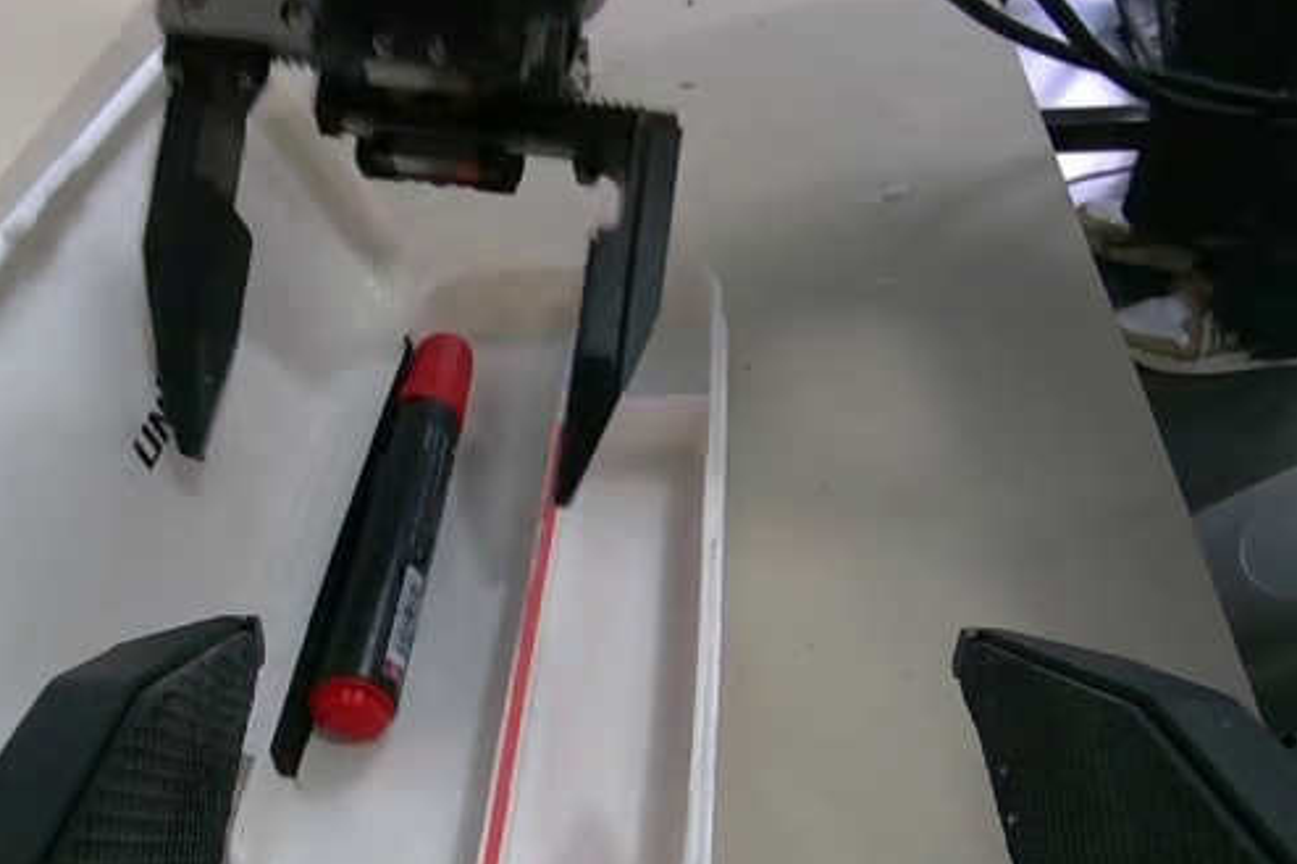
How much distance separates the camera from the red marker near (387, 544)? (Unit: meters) 0.230
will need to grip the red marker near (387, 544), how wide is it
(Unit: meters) 0.016
